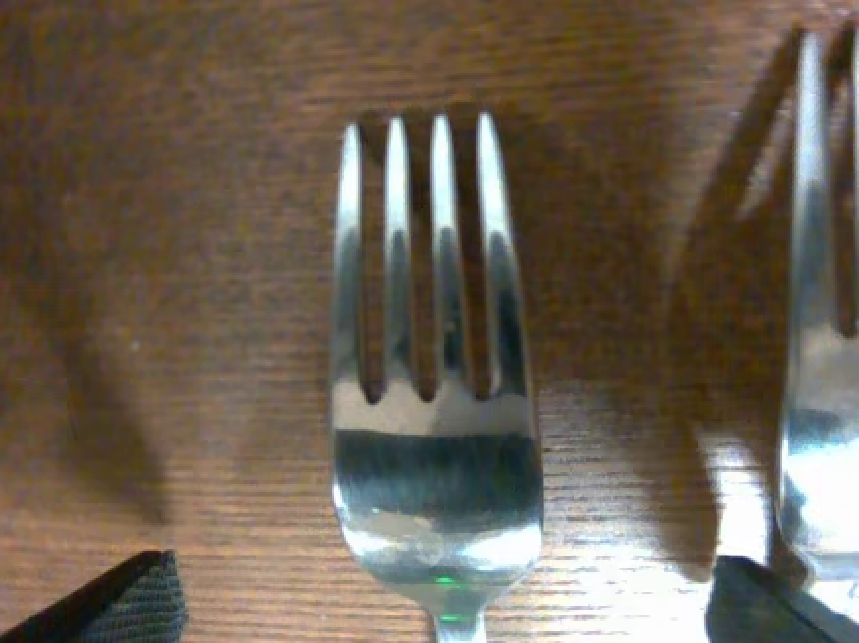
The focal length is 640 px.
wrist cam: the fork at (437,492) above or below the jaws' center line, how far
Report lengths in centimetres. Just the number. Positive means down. -2.2
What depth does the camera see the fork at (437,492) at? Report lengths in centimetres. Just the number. 8.0
